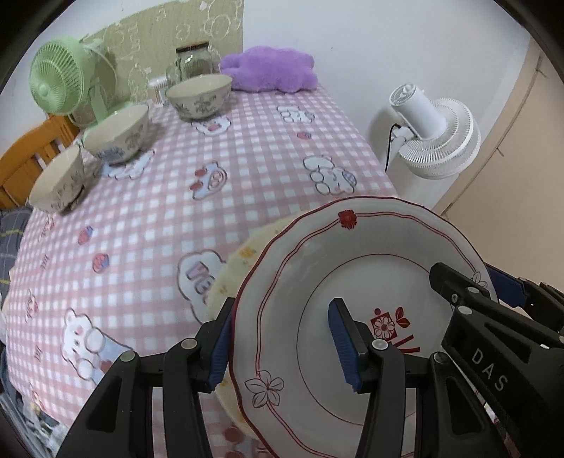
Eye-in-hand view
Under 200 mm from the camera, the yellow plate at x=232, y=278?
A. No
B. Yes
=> B.
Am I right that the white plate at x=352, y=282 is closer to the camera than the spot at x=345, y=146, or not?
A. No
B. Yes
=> B.
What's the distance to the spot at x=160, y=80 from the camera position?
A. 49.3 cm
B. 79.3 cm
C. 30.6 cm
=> C.
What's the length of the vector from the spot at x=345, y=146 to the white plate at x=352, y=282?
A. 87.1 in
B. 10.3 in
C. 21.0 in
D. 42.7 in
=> B.
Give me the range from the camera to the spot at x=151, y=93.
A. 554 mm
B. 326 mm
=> B.
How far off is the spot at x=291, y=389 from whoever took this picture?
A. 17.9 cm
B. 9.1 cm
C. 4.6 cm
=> B.
